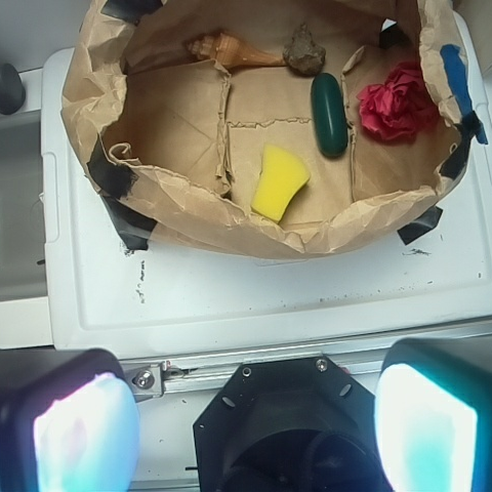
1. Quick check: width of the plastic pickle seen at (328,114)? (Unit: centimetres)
2.6 cm.
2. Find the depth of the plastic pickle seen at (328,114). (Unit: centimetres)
27.7 cm.
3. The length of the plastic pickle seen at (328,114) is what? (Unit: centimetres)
7.5 cm.
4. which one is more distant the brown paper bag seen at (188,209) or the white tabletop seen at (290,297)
The white tabletop.
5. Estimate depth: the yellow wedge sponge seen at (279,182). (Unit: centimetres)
26.3 cm.
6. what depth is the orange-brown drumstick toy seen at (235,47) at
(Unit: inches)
11.1 in.
